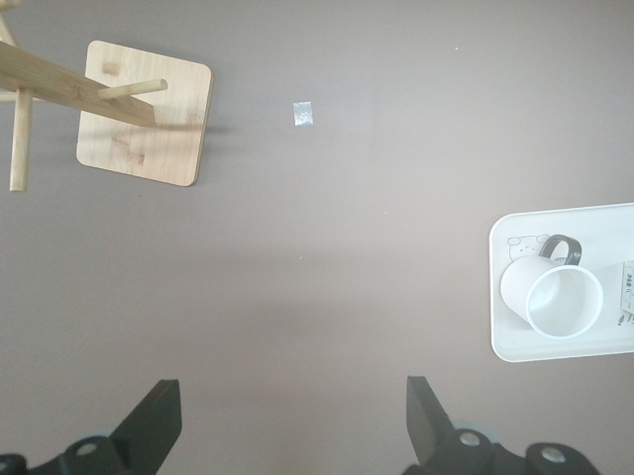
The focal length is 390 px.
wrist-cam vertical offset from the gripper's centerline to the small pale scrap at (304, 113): up: 202 millimeters
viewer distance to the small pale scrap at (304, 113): 510 millimeters
